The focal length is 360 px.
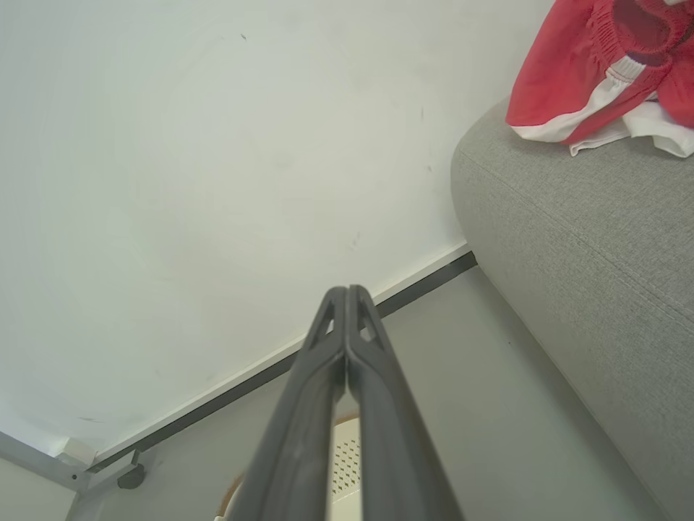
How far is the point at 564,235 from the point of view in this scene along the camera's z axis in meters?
0.284

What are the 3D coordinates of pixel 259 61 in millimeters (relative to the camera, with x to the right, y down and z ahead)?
(-128, -295, 547)

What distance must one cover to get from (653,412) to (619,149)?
0.649 feet

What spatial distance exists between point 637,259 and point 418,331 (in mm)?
514

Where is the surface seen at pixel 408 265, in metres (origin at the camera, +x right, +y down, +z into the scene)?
(0.130, 0.010, 0.741)

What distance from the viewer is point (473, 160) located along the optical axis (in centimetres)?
44.8

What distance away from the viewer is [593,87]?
0.285 m

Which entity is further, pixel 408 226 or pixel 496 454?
pixel 408 226

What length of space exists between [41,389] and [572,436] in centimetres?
107.1

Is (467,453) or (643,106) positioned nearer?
(643,106)

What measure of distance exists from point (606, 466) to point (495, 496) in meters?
0.141

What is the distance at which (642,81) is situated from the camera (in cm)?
25.0

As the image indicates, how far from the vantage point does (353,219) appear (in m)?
0.679

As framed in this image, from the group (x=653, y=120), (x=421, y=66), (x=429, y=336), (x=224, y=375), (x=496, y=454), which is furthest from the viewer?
(x=224, y=375)

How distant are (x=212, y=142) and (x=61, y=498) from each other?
2.922 ft

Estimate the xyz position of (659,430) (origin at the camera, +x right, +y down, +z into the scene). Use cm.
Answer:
(20.4, 11.0, 20.6)

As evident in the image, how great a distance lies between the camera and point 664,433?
0.202 meters

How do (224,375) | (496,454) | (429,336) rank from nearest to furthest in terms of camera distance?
1. (496,454)
2. (429,336)
3. (224,375)

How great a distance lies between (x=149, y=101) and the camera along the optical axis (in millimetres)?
559

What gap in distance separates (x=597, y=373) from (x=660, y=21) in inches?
10.22

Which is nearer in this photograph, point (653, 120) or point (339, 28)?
point (653, 120)

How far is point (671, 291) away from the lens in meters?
0.197

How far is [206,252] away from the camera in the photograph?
0.682 meters
